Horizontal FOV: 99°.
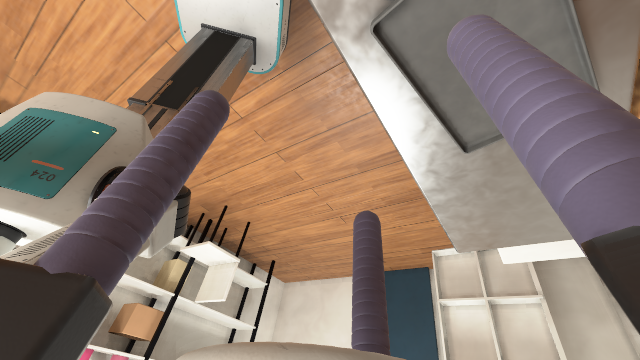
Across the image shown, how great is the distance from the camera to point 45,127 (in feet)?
1.808

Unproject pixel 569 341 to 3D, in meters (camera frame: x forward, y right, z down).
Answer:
(2.445, 2.225, 1.440)

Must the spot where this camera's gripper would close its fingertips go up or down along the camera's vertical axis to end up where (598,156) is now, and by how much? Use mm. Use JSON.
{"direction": "down", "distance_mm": 21}

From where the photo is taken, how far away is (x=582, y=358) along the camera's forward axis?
7.686ft

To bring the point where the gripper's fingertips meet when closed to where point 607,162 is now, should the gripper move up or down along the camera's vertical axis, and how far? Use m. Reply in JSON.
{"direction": "down", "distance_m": 0.021}

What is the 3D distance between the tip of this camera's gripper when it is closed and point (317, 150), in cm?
206.7

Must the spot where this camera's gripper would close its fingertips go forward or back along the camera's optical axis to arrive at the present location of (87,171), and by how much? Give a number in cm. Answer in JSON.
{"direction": "forward", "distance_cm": 38.8}

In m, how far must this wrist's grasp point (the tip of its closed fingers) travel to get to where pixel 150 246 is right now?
0.470

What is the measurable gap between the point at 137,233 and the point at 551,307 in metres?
3.650

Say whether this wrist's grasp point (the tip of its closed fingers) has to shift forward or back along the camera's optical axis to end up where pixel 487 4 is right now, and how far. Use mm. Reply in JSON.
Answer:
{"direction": "forward", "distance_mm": 390}

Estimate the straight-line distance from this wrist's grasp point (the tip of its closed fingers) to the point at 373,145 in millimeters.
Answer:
1982

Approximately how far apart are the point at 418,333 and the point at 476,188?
2.796 metres

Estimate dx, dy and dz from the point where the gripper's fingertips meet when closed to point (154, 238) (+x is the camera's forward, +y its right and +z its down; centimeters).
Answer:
(33.1, -29.5, 12.4)

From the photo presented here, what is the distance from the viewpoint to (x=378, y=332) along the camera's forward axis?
0.119m

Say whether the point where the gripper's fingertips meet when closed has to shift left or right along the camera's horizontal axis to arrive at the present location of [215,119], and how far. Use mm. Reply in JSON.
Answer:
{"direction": "left", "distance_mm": 56}

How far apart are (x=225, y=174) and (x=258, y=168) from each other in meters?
0.379

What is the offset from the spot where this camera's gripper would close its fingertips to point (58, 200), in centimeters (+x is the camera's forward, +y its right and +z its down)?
(34.3, -47.1, 6.0)

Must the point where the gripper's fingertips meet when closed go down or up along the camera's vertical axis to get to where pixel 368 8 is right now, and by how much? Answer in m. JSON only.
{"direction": "up", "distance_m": 0.332}

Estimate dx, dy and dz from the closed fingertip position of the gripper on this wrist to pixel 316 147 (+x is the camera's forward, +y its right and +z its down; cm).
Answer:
(203.2, -4.0, -23.3)

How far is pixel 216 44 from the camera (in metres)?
1.229
